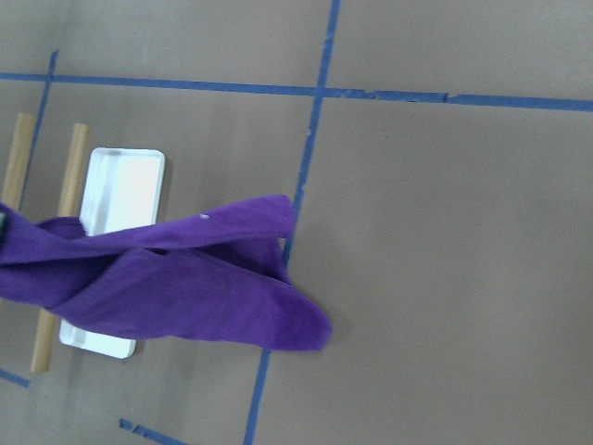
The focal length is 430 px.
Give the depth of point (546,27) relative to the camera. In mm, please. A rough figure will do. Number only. 390
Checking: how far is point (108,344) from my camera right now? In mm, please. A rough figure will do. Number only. 507
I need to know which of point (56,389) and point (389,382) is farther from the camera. point (56,389)
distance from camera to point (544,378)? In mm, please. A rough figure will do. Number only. 359
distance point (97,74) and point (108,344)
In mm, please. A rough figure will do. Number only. 349
